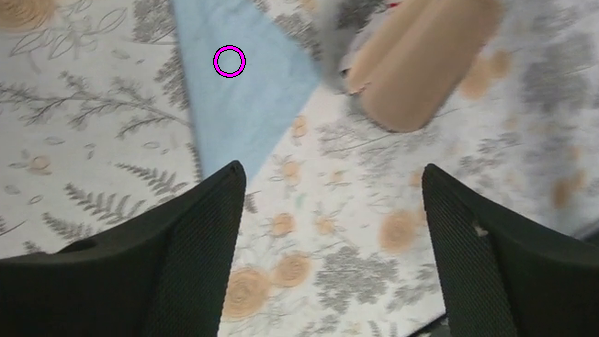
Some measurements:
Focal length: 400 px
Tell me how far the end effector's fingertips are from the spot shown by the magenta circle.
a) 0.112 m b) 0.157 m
b

